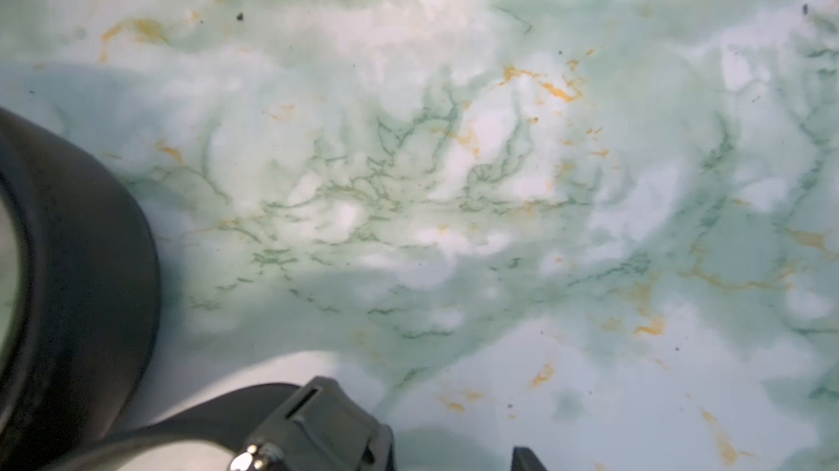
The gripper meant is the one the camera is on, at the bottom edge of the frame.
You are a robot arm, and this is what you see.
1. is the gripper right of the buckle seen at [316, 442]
Yep.
